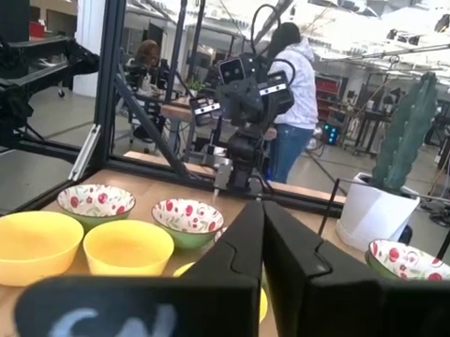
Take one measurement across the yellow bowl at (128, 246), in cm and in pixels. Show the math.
Actual size ≈ 12.1 cm
Opposite edges: (83, 246), (173, 248)
Size in the image = √((173 − 83)² + (248 − 246)²) = 90 px
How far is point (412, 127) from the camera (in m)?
0.552
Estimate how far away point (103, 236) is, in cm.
44.7
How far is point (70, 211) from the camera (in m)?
0.481
